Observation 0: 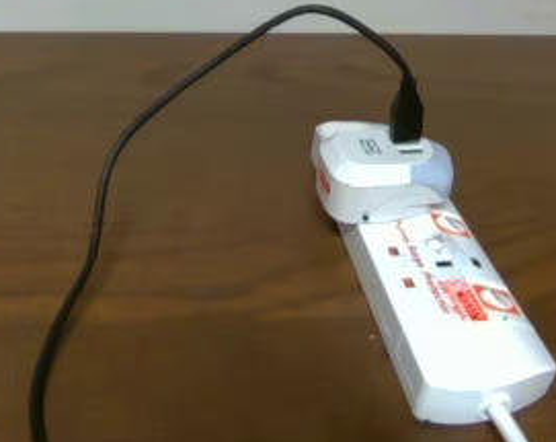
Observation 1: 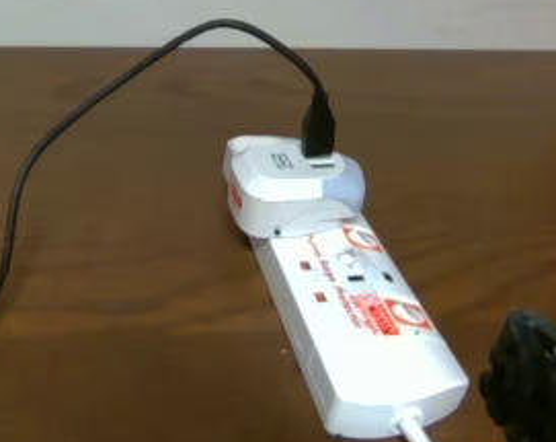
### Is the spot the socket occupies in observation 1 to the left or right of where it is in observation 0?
left

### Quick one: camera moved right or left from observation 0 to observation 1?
right

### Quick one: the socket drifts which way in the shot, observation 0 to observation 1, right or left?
left

